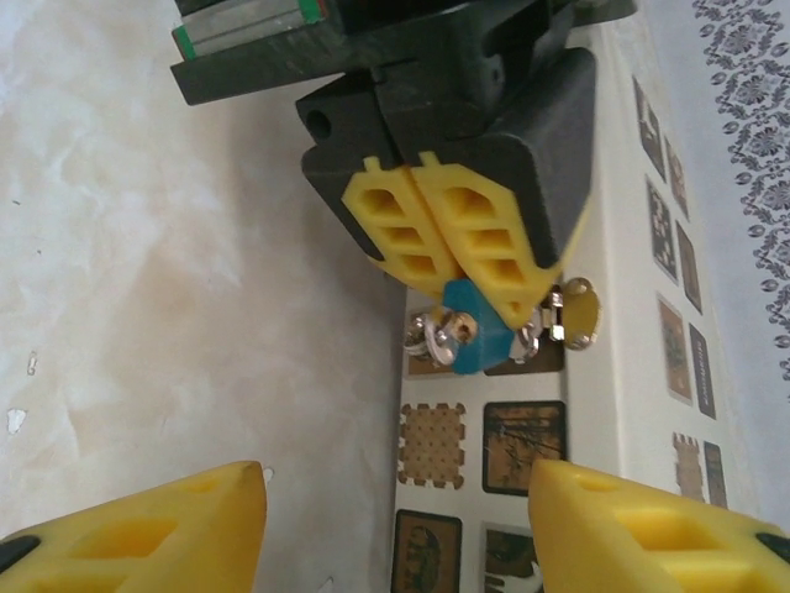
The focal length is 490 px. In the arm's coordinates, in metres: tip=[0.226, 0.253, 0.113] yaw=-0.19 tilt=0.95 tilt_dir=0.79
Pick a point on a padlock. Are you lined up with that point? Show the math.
Padlock: pixel (475, 344)
Going straight down, the gripper lands at: (215, 469)
Error right in the picture ≈ 0.030 m
Error up in the picture ≈ 0.032 m
Picture right, in the arm's axes = (cos(yaw), sin(yaw)) = (cos(-0.19), sin(-0.19)) = (0.982, -0.189)
Picture up, in the arm's axes = (-sin(yaw), cos(yaw)) = (0.189, 0.982)
Move = error right * picture right + error up * picture up = 0.030 * (0.982, -0.189) + 0.032 * (0.189, 0.982) = (0.036, 0.026) m
Goal = tip + move = (0.226, 0.253) + (0.036, 0.026) = (0.262, 0.279) m
Distance to move = sqrt(0.036^2 + 0.026^2) = 0.044 m
Lined up (within 0.02 m)? 0.044 >= 0.02, so no
